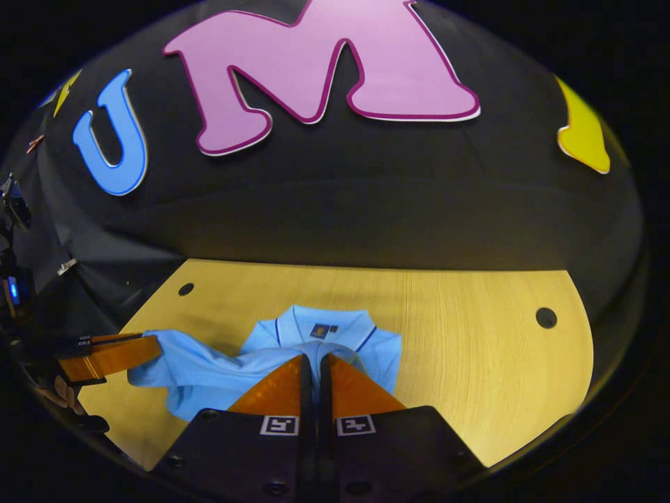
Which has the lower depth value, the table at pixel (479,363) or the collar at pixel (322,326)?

Between the table at pixel (479,363) and the collar at pixel (322,326), the lens is nearest to the table.

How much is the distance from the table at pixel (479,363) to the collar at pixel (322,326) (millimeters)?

As the crow flies, the table at pixel (479,363) to the collar at pixel (322,326) is 274 millimetres.

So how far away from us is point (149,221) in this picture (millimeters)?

Along the camera's viewing axis, point (149,221) is 424 millimetres out.

